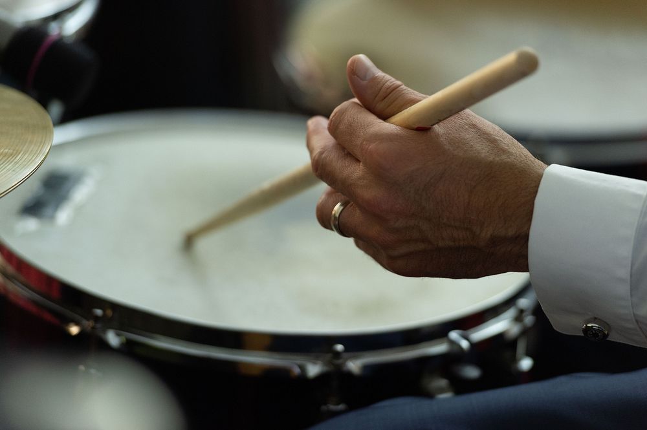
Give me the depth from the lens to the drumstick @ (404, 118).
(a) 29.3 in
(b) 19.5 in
a

